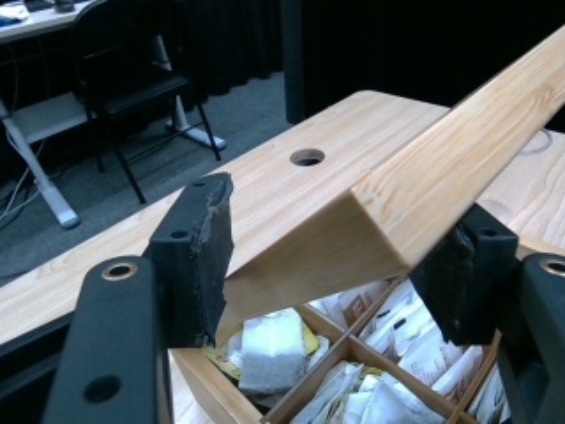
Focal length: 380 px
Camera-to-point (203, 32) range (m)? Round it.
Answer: 2.4
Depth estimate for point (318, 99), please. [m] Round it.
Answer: 1.6
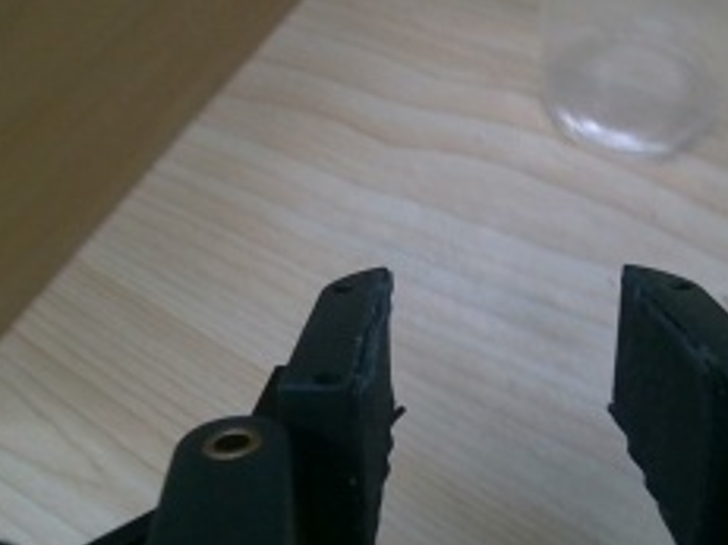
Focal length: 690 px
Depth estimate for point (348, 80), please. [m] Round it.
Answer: 0.2
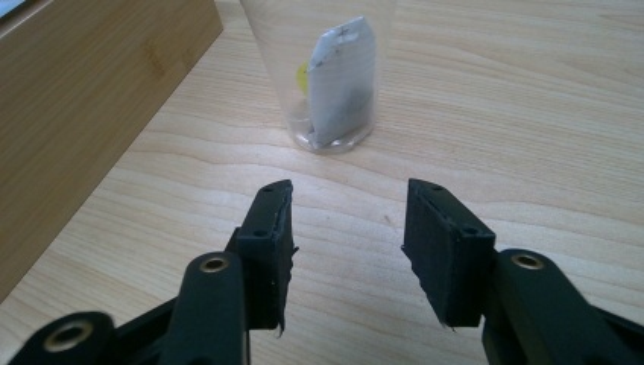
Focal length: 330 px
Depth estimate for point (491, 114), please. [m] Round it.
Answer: 0.2
